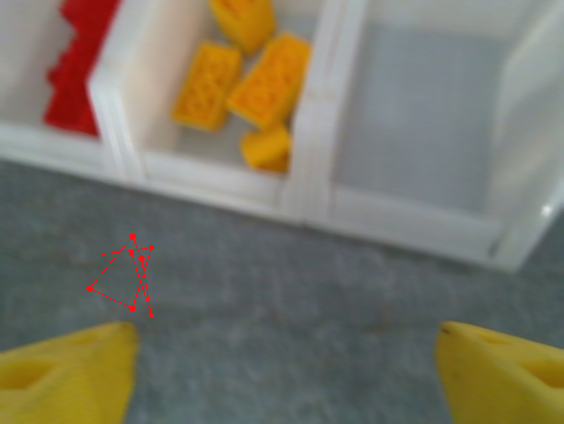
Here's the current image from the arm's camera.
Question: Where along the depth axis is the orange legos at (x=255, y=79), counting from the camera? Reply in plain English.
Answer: From where the picture was taken, the orange legos at (x=255, y=79) is about 0.228m away.

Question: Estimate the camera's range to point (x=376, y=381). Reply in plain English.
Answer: From the viewpoint of this photo, point (x=376, y=381) is 0.208m away.

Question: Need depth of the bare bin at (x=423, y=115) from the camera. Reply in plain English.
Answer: From where the picture was taken, the bare bin at (x=423, y=115) is about 0.243m away.

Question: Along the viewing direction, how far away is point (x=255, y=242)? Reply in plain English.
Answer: The scene depth at point (x=255, y=242) is 0.239m.

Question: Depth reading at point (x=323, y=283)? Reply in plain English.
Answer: From where the picture was taken, point (x=323, y=283) is about 0.226m away.

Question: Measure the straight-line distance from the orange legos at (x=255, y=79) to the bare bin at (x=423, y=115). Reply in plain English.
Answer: A string stretched from the orange legos at (x=255, y=79) to the bare bin at (x=423, y=115) would measure 0.120m.

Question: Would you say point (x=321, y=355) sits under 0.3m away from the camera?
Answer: yes

